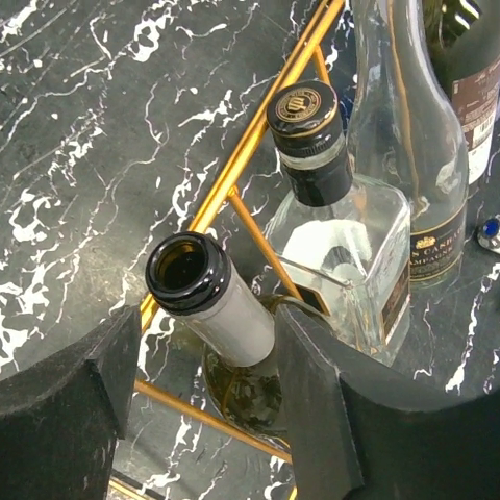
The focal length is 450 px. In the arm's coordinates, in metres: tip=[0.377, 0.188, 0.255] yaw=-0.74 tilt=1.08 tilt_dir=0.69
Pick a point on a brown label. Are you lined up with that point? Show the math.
Brown label: pixel (438, 244)
Going straight down, the gripper lands at: (207, 312)
Offset right in the image ≈ 0.206 m
Offset up in the image ≈ 0.057 m
Image right, in the arm's axes = (cos(yaw), sin(yaw)) = (cos(-0.74), sin(-0.74)) = (0.738, -0.674)
Image up, in the arm's axes = (-sin(yaw), cos(yaw)) = (0.674, 0.738)
Move = offset right * image right + offset up * image up = 0.206 * (0.738, -0.674) + 0.057 * (0.674, 0.738) = (0.190, -0.097) m
Target = tip + move = (0.377, 0.188) + (0.190, -0.097) = (0.567, 0.091) m
Distance to move = sqrt(0.190^2 + (-0.097)^2) = 0.213 m
Lined up (within 0.02 m)? 0.213 >= 0.02, so no
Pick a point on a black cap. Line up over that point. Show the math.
Black cap: pixel (302, 108)
Going straight down, the gripper lands at: (207, 312)
Offset right in the image ≈ 0.041 m
Offset up in the image ≈ 0.081 m
Image right, in the arm's axes = (cos(yaw), sin(yaw)) = (cos(-0.74), sin(-0.74)) = (0.738, -0.674)
Image up, in the arm's axes = (-sin(yaw), cos(yaw)) = (0.674, 0.738)
Move = offset right * image right + offset up * image up = 0.041 * (0.738, -0.674) + 0.081 * (0.674, 0.738) = (0.085, 0.032) m
Target = tip + move = (0.377, 0.188) + (0.085, 0.032) = (0.462, 0.220) m
Distance to move = sqrt(0.085^2 + 0.032^2) = 0.091 m
Lined up before the move (within 0.02 m)? 0.091 >= 0.02, so no
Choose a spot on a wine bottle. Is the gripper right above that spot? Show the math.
Wine bottle: pixel (406, 146)
Going straight down, the gripper lands at: (207, 312)
Offset right in the image ≈ 0.141 m
Offset up in the image ≈ 0.103 m
Image right, in the arm's axes = (cos(yaw), sin(yaw)) = (cos(-0.74), sin(-0.74)) = (0.738, -0.674)
Image up, in the arm's axes = (-sin(yaw), cos(yaw)) = (0.674, 0.738)
Move = offset right * image right + offset up * image up = 0.141 * (0.738, -0.674) + 0.103 * (0.674, 0.738) = (0.173, -0.019) m
Target = tip + move = (0.377, 0.188) + (0.173, -0.019) = (0.550, 0.169) m
Distance to move = sqrt(0.173^2 + (-0.019)^2) = 0.174 m
Lined up (within 0.02 m)? 0.174 >= 0.02, so no
